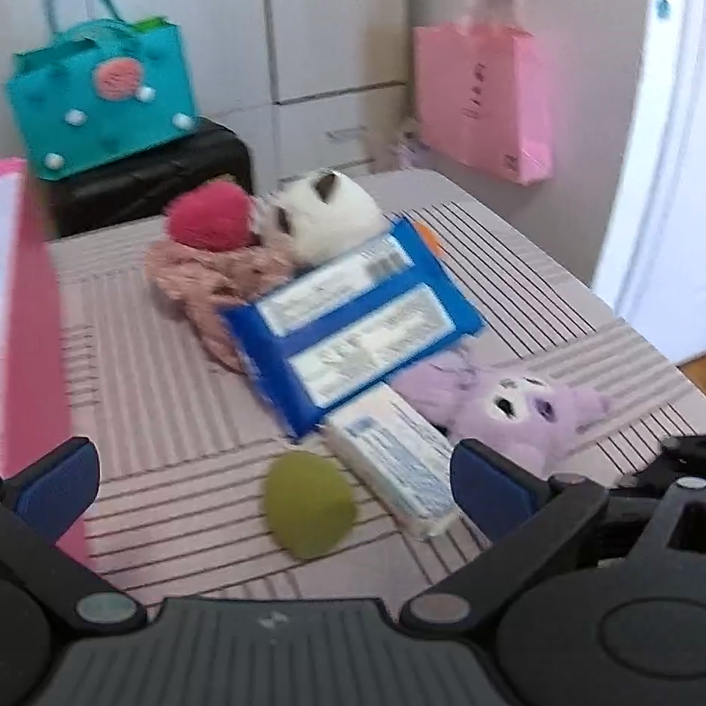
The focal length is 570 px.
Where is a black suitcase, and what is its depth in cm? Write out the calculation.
Location: (137, 187)
Endpoints: (49, 197), (248, 151)
Apparent span = √((248 - 49)² + (197 - 151)²) = 204 px
Actual span ≈ 35.8 cm
Depth = focal length · actual span / apparent span = 570 · 35.8 / 204 = 100.0 cm
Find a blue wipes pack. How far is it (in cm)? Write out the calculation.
Location: (382, 307)
Endpoints: (252, 380), (443, 267)
Apparent span = √((443 - 252)² + (380 - 267)²) = 222 px
Actual span ≈ 12.9 cm
Depth = focal length · actual span / apparent span = 570 · 12.9 / 222 = 33.1 cm
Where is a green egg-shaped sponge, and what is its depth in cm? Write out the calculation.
Location: (306, 493)
Endpoints: (273, 535), (339, 469)
Apparent span = √((339 - 273)² + (535 - 469)²) = 93 px
Actual span ≈ 4.1 cm
Depth = focal length · actual span / apparent span = 570 · 4.1 / 93 = 25.1 cm
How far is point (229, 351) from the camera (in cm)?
33.4
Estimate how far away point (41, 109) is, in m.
0.809
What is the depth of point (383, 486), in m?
0.253
